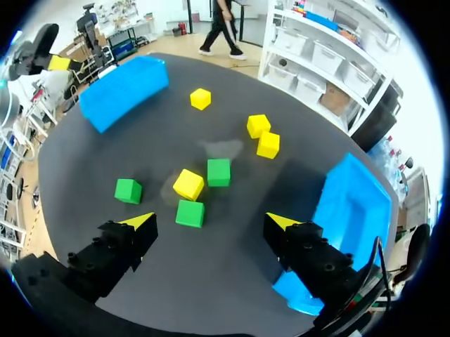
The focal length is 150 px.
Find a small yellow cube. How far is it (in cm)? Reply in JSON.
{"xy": [200, 97], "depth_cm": 26.7}
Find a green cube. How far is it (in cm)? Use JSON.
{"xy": [219, 168], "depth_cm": 19.4}
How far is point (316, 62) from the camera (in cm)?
80.2
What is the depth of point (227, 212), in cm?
19.7
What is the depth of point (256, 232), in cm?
18.2
